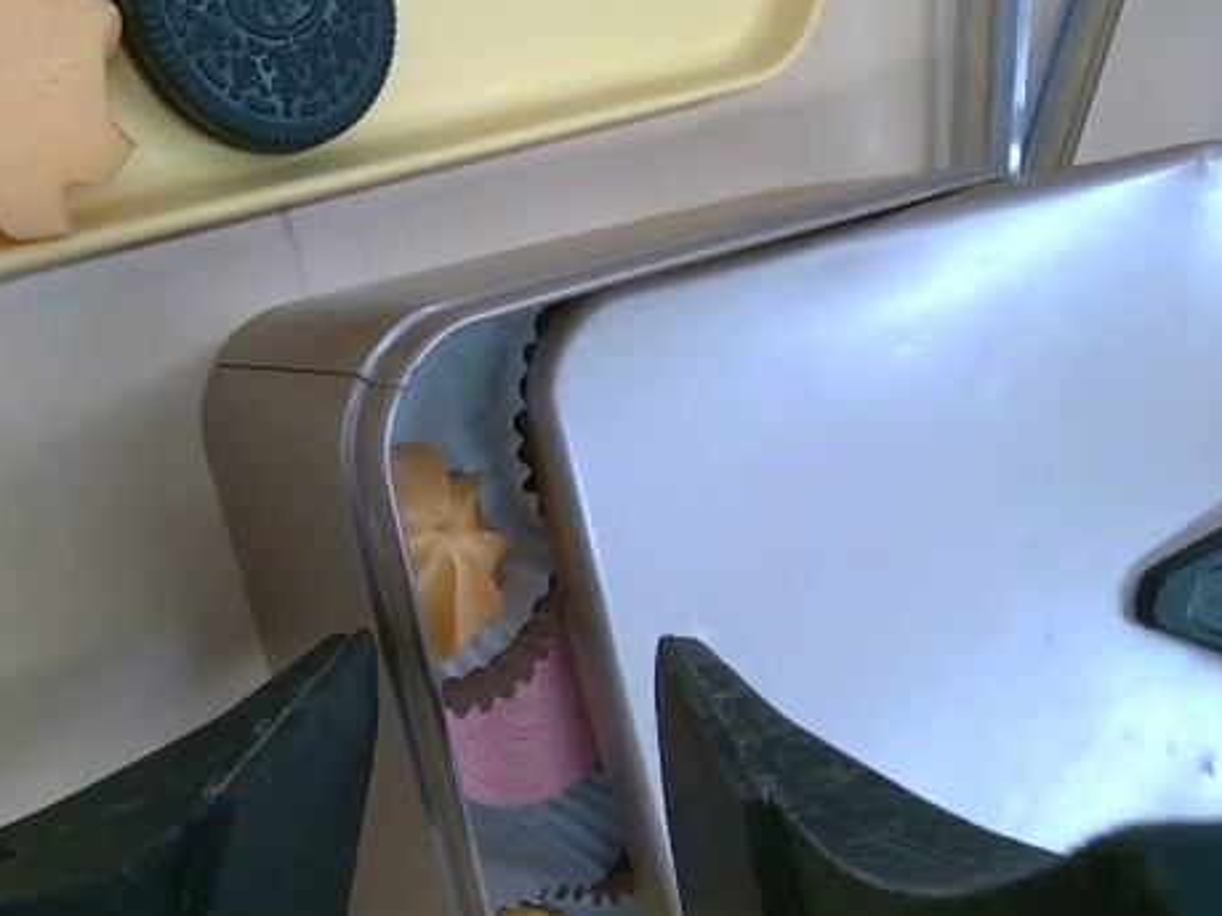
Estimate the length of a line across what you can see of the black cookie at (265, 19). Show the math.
Real size ~ 4.5 cm
Opposite edges: (123, 19), (395, 19)
Apparent size = 395 - 123 = 272 px
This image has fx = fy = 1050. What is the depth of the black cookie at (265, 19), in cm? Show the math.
Depth = focal length * real size / apparent size = 1050 * 4.5 / 272 = 17.4 cm
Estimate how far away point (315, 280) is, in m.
0.192
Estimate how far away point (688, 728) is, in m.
0.119
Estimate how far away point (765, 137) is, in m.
0.261
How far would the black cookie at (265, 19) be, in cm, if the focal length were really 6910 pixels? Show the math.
Depth = focal length * real size / apparent size = 6910 * 4.5 / 272 = 114.3 cm
